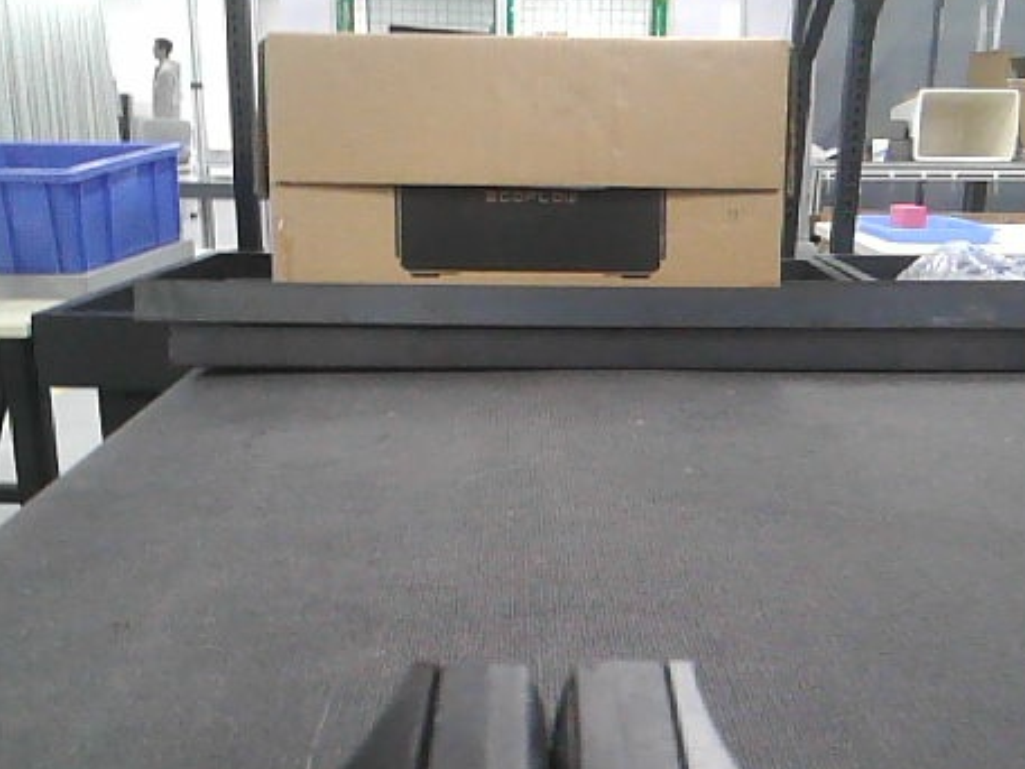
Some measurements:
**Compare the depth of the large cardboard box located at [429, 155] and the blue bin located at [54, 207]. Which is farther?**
blue bin

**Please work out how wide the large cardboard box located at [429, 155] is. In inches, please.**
7.9

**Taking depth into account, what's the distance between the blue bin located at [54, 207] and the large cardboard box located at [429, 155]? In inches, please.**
28.0

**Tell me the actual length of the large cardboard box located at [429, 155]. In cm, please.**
43.3

